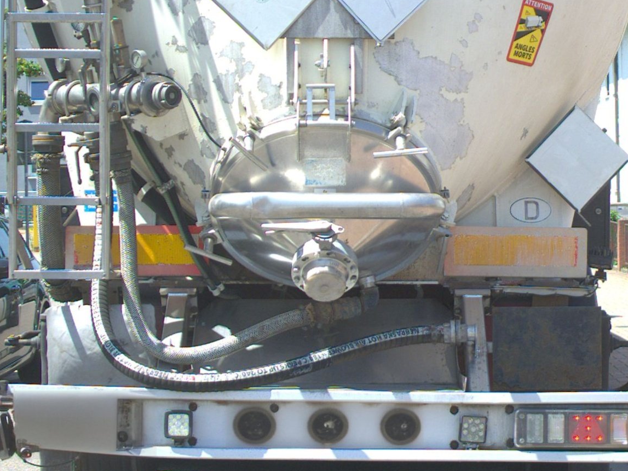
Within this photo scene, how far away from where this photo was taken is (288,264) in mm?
6931

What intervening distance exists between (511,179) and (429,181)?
23.7 inches

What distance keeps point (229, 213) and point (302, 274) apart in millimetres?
415

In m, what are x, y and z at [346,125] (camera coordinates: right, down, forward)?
(0.11, -0.38, 6.45)

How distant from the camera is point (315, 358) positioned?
7.08m

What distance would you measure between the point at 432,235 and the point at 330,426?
2.61 feet

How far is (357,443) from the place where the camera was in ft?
21.6

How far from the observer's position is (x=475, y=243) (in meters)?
7.16

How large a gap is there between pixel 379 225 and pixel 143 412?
42.0 inches

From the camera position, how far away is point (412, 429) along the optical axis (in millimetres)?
6639

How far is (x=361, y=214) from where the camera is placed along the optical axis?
6.22 m

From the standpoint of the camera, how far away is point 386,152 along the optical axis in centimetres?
649

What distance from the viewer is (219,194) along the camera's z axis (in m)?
6.91

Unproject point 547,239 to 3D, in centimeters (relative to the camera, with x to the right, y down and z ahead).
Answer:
(90, 1, 722)

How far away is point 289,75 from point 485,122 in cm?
75

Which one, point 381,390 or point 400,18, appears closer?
point 400,18

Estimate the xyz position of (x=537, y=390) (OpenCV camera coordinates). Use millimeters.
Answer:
(805, 556, 6738)

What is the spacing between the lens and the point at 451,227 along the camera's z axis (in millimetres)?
6458

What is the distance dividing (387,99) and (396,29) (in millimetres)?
307

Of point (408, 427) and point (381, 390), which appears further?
point (381, 390)

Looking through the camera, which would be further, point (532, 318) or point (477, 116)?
point (532, 318)
